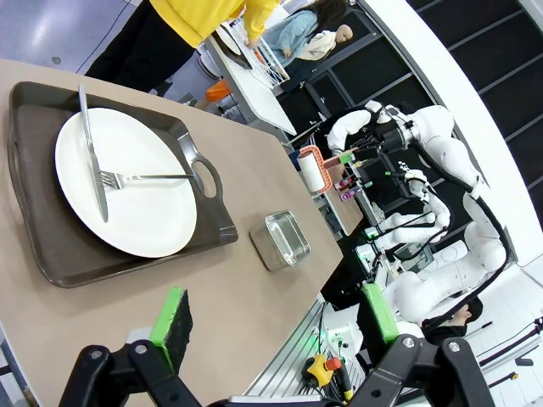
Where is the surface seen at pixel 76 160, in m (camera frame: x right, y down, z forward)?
(-0.255, -0.062, 0.347)

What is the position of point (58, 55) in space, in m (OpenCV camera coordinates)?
(-1.346, -0.966, 1.449)

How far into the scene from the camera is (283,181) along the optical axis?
1060mm

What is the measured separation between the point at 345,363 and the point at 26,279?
43.00 inches

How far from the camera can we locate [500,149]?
326.7 centimetres

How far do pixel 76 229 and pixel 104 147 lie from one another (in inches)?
5.70

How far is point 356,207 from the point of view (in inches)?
111.95

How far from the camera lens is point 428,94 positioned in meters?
3.644

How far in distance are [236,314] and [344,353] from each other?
2.422ft

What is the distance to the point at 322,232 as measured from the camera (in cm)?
115.9

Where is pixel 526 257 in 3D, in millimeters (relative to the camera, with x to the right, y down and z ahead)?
(3611, 696, 3246)

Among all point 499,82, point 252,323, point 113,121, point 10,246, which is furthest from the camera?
point 499,82

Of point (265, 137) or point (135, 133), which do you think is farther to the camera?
point (265, 137)

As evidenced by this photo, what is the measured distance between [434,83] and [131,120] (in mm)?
4166

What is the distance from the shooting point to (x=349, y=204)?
261.5 centimetres

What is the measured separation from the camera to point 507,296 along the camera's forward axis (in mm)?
2871

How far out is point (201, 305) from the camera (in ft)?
1.446

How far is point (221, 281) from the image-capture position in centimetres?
51.2

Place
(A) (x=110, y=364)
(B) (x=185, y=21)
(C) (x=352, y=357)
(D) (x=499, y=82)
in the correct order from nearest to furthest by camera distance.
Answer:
(A) (x=110, y=364), (B) (x=185, y=21), (C) (x=352, y=357), (D) (x=499, y=82)

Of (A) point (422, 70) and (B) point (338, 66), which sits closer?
(A) point (422, 70)

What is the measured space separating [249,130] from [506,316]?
344.2 cm

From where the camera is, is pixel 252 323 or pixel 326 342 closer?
pixel 252 323

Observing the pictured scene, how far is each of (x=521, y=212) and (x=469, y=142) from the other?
1248mm
